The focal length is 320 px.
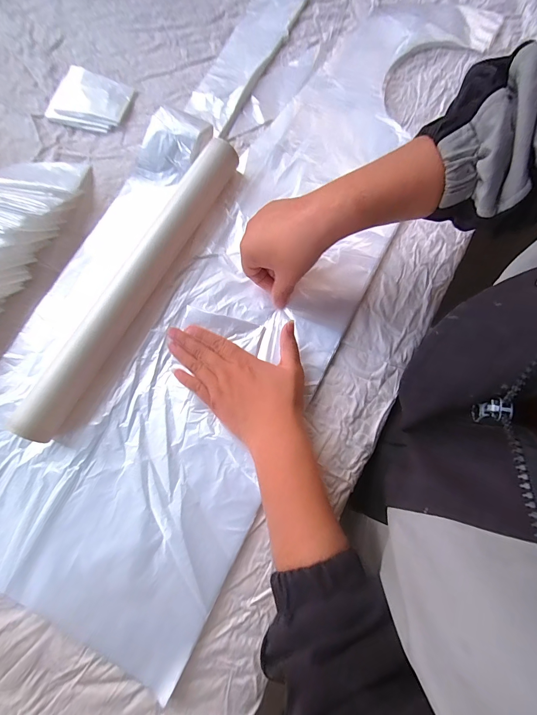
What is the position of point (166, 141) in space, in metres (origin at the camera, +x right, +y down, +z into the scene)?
(-0.117, -0.249, 0.374)

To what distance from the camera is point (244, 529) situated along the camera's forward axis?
30.5cm

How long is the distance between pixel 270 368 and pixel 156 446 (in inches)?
5.47

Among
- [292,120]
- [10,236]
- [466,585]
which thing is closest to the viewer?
[466,585]

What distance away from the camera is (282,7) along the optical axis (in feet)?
1.44

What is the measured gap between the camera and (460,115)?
240 mm

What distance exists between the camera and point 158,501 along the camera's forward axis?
0.31 metres

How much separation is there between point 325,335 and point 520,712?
0.28 meters

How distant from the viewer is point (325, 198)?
25.9 centimetres

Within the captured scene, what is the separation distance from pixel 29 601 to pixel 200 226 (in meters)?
0.40

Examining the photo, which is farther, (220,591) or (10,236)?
(10,236)

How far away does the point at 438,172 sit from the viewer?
0.805 feet

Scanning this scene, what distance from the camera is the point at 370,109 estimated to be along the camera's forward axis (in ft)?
1.32

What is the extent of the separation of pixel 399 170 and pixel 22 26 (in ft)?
1.88

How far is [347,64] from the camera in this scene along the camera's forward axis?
1.365ft

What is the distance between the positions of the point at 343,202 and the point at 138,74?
383 mm

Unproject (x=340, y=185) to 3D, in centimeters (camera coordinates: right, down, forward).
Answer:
(5.7, -13.7, 26.0)

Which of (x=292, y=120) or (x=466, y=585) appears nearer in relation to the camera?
(x=466, y=585)

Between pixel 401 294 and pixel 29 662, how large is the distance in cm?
49.9

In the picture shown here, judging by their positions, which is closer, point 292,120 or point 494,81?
point 494,81

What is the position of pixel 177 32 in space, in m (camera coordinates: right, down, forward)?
(-0.123, -0.443, 0.442)

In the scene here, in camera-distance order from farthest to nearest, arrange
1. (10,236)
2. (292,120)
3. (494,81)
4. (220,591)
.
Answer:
(292,120) > (10,236) > (220,591) > (494,81)

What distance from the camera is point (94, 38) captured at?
17.44 inches
